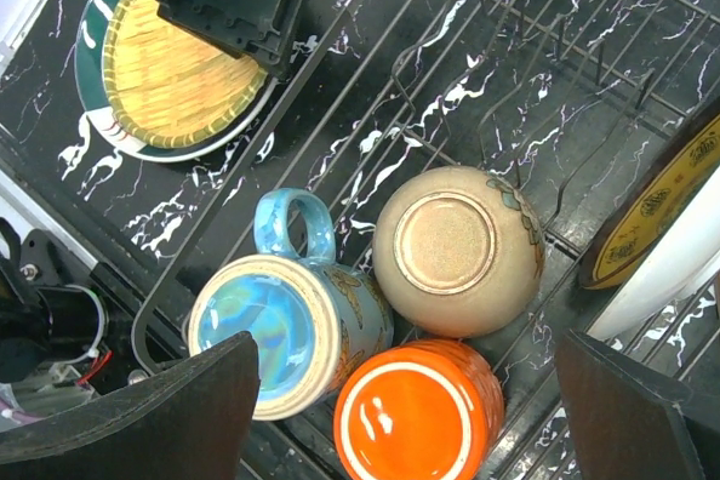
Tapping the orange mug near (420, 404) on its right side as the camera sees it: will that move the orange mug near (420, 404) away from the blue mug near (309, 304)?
No

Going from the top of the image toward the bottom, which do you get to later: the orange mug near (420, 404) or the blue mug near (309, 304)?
The orange mug

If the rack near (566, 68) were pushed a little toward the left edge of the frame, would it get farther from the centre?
No

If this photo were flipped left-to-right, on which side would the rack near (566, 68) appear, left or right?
Left

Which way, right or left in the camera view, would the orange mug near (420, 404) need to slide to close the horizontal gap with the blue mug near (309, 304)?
Left

